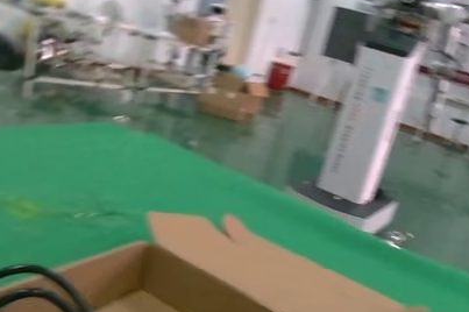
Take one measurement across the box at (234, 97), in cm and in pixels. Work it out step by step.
Physical size ≈ 70.9 cm
Opposite edges: (206, 89), (261, 106)
Apparent size = √((261 − 206)² + (106 − 89)²) = 58 px
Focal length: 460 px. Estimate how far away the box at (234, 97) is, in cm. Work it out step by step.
Depth = focal length × physical size ÷ apparent size = 460 × 70.9 ÷ 58 = 562.3 cm
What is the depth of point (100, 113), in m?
4.130
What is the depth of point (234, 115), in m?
5.245
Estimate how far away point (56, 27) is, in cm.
436.9
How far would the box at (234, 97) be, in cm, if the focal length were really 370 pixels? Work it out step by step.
Depth = focal length × physical size ÷ apparent size = 370 × 70.9 ÷ 58 = 452.3 cm
